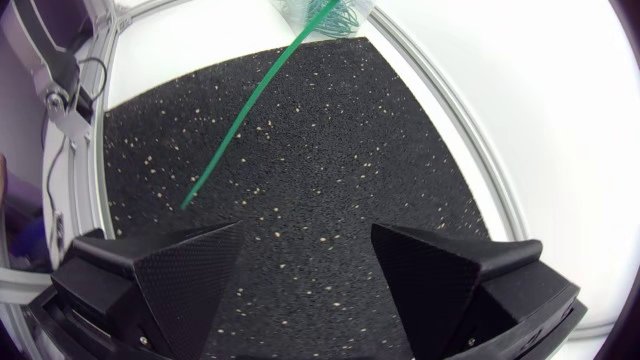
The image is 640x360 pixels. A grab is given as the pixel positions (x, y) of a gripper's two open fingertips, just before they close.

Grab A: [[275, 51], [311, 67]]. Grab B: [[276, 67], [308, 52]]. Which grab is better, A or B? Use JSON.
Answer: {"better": "A", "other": "off_balance"}

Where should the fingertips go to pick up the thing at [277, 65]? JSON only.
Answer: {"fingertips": [[245, 38], [305, 59]]}

